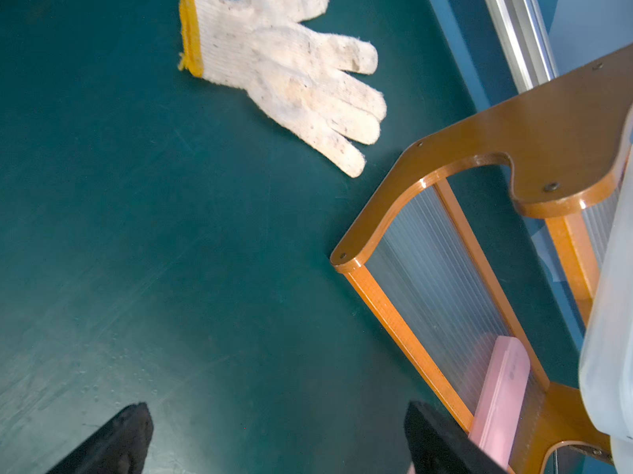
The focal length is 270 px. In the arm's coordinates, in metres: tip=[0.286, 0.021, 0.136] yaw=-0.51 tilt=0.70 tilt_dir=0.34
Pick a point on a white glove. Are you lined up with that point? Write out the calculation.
White glove: at (248, 46)
Going straight down, the gripper lands at: (200, 334)
Offset right in the image ~ 0.033 m
Offset up in the image ~ 0.214 m
Image right, in the arm's axes = (cos(yaw), sin(yaw)) = (cos(-0.51), sin(-0.51)) = (0.873, -0.488)
Image up, in the arm's axes = (-sin(yaw), cos(yaw)) = (0.488, 0.873)
Move = offset right * image right + offset up * image up = 0.033 * (0.873, -0.488) + 0.214 * (0.488, 0.873) = (0.133, 0.171) m
New position = tip + move = (0.286, 0.021) + (0.133, 0.171) = (0.419, 0.192) m
Length of the move = sqrt(0.133**2 + 0.171**2) = 0.217 m
Lined up (within 0.02 m)? 0.217 >= 0.02, so no
